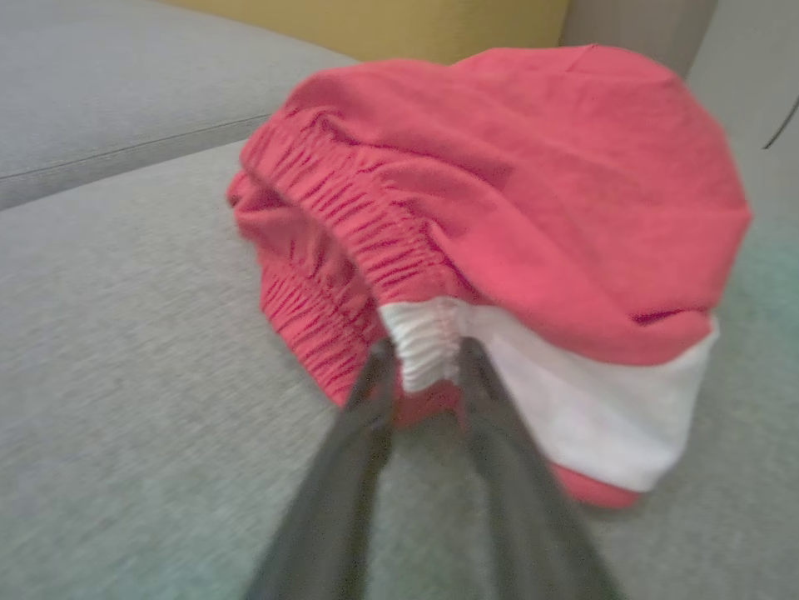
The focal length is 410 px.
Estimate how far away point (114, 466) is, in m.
0.100
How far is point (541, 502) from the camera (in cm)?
6.2
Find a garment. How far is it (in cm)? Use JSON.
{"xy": [489, 198], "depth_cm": 10.3}
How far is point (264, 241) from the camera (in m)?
0.126
